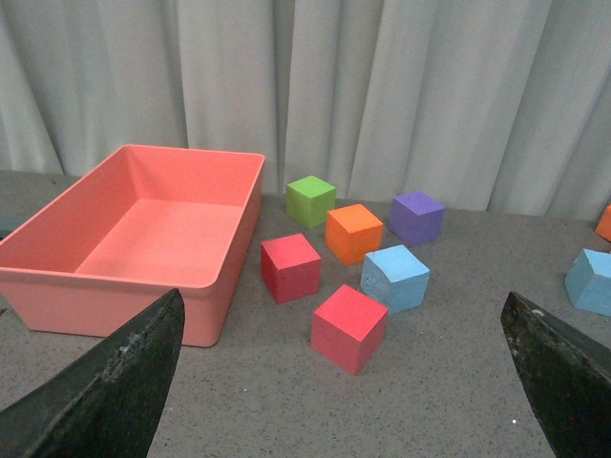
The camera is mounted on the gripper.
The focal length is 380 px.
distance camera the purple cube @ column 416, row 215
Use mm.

approximately 578 mm

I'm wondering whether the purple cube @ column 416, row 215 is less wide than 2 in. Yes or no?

no

